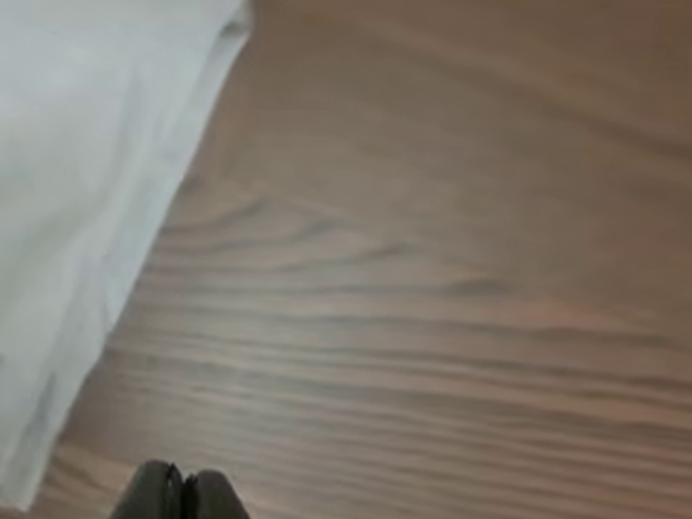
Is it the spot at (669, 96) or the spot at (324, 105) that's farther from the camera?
The spot at (669, 96).
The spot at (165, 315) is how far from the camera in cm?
31.6 centimeters.
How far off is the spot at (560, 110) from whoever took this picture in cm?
38.5 centimeters.
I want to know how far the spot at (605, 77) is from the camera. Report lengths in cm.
39.4 centimeters.
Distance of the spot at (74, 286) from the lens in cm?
30.3 centimeters.
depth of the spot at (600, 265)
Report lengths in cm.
38.4 centimeters.
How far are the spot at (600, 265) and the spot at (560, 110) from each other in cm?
7.4 centimeters.
